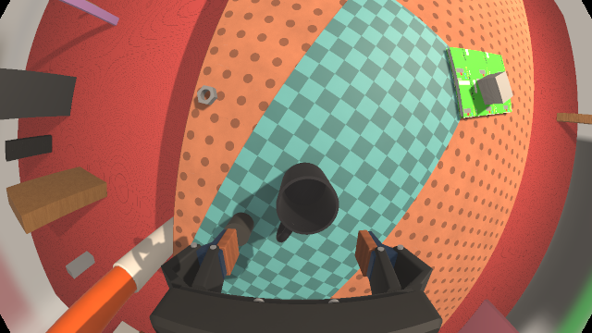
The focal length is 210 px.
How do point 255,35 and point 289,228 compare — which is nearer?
point 289,228

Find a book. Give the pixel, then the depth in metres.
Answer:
[468,78], 0.251 metres

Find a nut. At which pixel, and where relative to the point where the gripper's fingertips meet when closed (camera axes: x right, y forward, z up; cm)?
(203, 93), offset (-13.7, 11.4, 16.8)

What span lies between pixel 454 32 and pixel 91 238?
8.646 ft

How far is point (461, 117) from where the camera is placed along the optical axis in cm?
27.1

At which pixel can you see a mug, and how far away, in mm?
(305,202), 296 mm

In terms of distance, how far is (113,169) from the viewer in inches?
41.99

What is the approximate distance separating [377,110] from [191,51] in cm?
113.6

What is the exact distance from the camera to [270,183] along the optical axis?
29.5 cm

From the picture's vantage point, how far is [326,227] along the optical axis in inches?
8.44

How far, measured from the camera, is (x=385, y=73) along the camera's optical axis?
0.873ft

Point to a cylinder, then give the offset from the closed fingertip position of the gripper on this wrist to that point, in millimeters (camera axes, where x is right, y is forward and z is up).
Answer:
[241,227], offset (-74, 112, -21)

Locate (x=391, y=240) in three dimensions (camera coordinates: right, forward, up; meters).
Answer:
(0.167, 0.316, -0.130)

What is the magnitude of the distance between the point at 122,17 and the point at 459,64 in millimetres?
1969

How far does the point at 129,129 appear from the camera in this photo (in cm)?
101.9

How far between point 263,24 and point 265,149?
0.628 ft

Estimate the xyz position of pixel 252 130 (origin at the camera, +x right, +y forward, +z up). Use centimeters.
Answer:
(-6.1, 28.4, 5.0)

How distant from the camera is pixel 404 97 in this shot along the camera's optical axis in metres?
0.272

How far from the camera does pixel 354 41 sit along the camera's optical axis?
0.258 m

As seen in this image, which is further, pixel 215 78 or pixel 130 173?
pixel 130 173

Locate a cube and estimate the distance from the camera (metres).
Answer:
[495,88], 0.215 metres

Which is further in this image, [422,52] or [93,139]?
[93,139]
